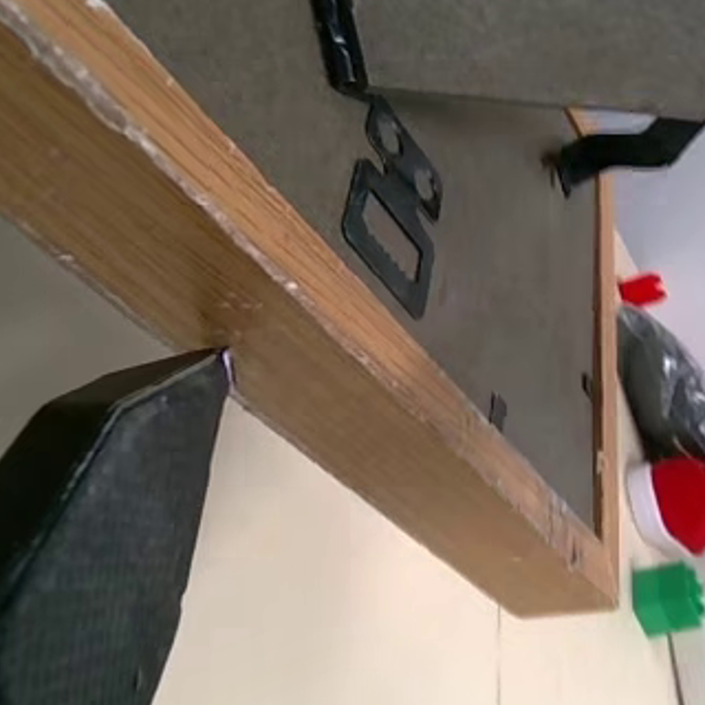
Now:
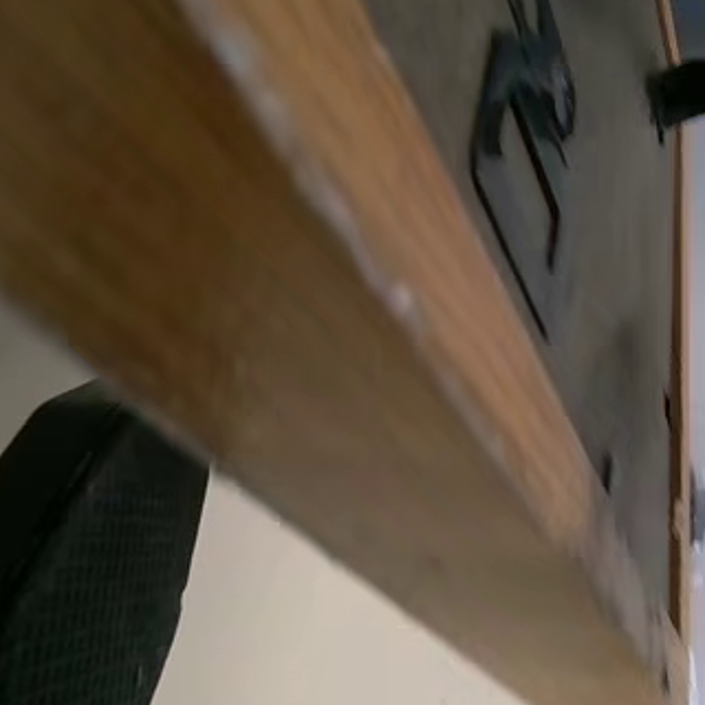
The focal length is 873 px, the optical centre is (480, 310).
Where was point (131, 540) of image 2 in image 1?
on the gripper
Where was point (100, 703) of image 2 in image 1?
on the gripper
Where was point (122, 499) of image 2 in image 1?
on the gripper
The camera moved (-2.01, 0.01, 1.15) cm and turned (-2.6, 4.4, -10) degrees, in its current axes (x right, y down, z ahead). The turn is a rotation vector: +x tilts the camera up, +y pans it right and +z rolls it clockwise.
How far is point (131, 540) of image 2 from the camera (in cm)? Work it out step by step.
Same point in image 1: it moves with the camera, so can't triangulate
Estimated depth ≈ 7.3 cm
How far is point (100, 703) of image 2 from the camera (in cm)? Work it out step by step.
Same point in image 1: it moves with the camera, so can't triangulate
Estimated depth ≈ 6.8 cm
